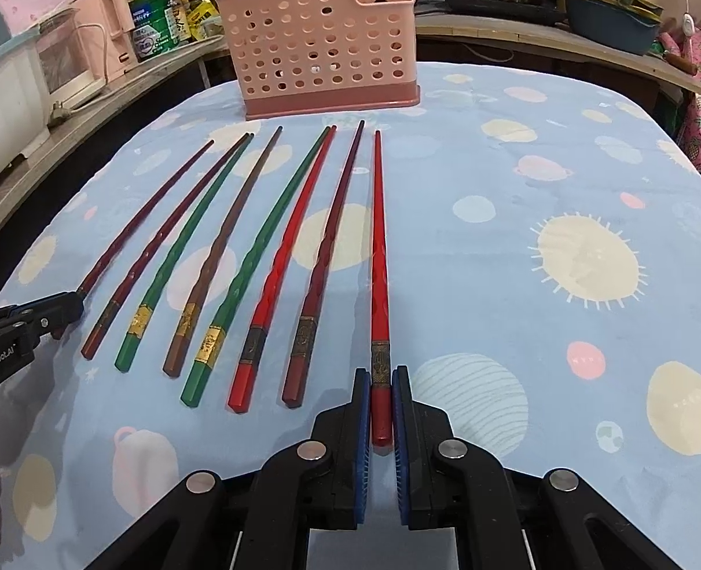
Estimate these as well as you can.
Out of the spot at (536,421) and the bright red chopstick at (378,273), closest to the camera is the spot at (536,421).
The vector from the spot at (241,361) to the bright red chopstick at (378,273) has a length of 7.5cm.
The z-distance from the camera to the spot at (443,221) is 19.3cm.
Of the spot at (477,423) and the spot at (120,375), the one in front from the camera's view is the spot at (477,423).
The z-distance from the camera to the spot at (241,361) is 14.9cm.
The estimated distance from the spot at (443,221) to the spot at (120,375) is 19.6cm.
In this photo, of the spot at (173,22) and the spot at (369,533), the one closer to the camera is the spot at (369,533).
